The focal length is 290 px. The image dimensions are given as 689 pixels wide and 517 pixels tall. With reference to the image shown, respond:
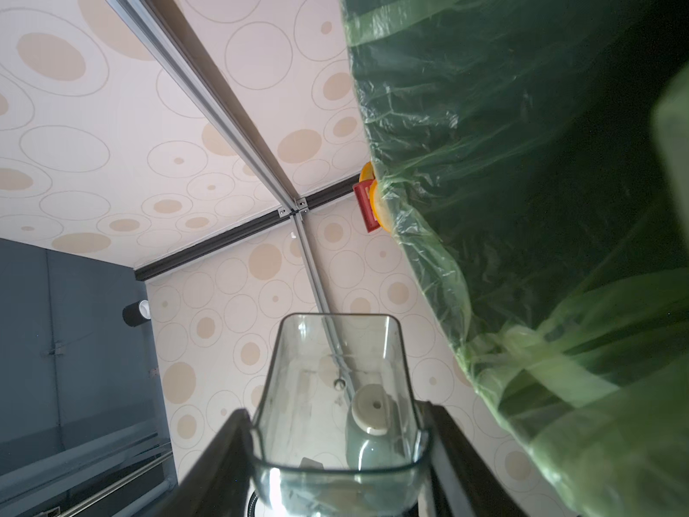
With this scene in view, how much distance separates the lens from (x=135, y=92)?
416mm

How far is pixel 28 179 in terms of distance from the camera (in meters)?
0.479

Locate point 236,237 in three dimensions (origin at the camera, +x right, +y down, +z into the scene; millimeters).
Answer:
(-327, -61, 872)

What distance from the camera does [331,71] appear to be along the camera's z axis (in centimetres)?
51.2

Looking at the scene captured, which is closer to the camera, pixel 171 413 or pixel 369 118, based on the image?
pixel 369 118

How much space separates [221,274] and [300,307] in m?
0.269

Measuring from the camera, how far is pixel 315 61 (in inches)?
19.09

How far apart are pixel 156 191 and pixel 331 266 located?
0.456 meters

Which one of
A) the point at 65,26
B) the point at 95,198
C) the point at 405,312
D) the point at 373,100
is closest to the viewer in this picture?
the point at 373,100

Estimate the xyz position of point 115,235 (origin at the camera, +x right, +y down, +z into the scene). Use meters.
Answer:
(-0.560, -0.052, 0.697)

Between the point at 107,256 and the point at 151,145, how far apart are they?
433 mm

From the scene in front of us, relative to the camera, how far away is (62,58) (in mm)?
348

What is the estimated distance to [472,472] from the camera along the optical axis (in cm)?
6.6

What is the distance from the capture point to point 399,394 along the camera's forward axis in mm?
97

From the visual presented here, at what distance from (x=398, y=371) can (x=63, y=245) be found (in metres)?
0.877

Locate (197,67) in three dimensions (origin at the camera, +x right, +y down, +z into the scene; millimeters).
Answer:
(-206, -249, 401)

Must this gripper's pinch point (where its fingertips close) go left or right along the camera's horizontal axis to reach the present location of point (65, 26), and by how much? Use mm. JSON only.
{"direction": "left", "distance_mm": 317}

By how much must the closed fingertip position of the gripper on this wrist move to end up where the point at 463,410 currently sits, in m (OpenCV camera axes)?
(0.295, 0.300, 0.629)

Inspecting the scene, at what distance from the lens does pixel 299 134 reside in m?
0.622

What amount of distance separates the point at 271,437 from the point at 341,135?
2.202 ft

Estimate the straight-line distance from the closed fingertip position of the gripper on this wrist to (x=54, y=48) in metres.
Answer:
0.506

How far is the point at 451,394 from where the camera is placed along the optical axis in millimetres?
733

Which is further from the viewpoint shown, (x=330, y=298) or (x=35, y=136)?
(x=330, y=298)

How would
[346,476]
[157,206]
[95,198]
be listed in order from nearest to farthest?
[346,476]
[95,198]
[157,206]

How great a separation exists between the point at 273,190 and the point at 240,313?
36.1 centimetres

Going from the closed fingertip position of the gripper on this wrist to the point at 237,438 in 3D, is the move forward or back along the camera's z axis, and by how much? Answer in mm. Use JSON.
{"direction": "back", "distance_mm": 17}

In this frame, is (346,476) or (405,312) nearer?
(346,476)
